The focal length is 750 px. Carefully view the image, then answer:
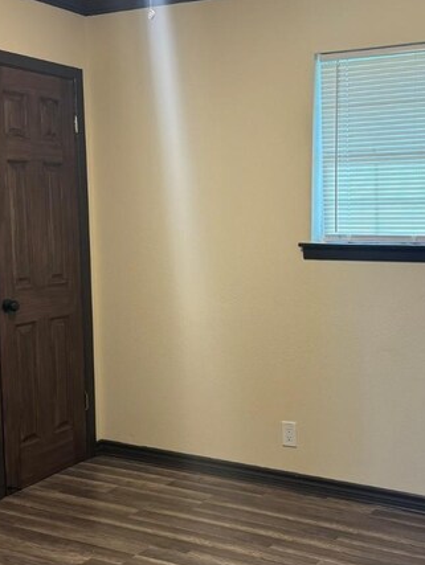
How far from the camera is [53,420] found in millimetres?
4226

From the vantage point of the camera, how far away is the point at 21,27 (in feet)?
13.0

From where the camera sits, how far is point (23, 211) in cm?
398

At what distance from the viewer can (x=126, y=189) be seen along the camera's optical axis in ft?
14.2

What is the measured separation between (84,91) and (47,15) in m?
0.46

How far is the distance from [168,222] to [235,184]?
18.5 inches

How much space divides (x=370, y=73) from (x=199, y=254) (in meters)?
1.30

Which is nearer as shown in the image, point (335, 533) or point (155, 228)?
point (335, 533)

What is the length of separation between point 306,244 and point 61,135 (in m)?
1.51

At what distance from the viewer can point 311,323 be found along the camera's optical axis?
12.5 ft

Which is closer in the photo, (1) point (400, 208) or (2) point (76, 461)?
(1) point (400, 208)

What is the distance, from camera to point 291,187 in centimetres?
380

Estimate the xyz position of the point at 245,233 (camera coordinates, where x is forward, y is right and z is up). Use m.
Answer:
(3.97, 0.18, 0.26)

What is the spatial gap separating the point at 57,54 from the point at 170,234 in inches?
45.4

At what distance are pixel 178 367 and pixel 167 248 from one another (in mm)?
679

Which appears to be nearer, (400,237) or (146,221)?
(400,237)

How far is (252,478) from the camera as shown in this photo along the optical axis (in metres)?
4.05

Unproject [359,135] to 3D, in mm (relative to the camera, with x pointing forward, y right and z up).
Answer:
(3622, 713, 710)

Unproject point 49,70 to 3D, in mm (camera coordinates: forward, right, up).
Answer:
(4115, -875, 1140)

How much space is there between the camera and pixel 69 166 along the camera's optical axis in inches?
168

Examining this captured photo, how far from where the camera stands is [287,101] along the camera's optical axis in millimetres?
3779
